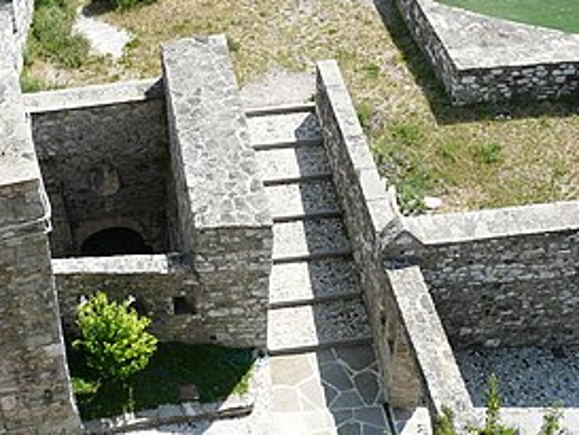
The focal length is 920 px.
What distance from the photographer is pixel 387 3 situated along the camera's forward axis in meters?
17.5

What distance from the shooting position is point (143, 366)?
11867 mm

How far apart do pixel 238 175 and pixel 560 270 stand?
4.45 m

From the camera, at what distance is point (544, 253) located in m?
12.4

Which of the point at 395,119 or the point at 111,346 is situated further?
the point at 395,119

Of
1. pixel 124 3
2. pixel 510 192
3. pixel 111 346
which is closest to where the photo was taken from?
pixel 111 346

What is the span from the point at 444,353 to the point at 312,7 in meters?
8.23

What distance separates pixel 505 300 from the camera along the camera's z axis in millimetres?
12808

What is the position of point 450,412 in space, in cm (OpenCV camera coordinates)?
(173, 211, 1045)

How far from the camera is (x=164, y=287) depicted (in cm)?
1207

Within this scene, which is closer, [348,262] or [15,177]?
[15,177]

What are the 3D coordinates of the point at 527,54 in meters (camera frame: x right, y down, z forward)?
(3.83, -2.66, 15.23)

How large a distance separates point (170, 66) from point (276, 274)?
3.44 metres

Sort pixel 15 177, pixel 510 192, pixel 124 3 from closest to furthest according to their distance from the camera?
pixel 15 177, pixel 510 192, pixel 124 3

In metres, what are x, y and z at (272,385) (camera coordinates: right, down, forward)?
(-0.25, 2.25, 12.72)

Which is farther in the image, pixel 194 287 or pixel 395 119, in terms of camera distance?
pixel 395 119

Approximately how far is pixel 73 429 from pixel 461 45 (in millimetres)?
8768

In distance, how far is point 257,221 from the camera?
37.4 feet

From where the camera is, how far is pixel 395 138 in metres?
14.6

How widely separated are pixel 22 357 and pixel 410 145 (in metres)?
6.87

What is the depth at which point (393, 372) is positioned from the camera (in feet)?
40.4

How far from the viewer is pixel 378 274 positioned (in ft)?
41.2

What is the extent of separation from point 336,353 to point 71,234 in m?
4.96
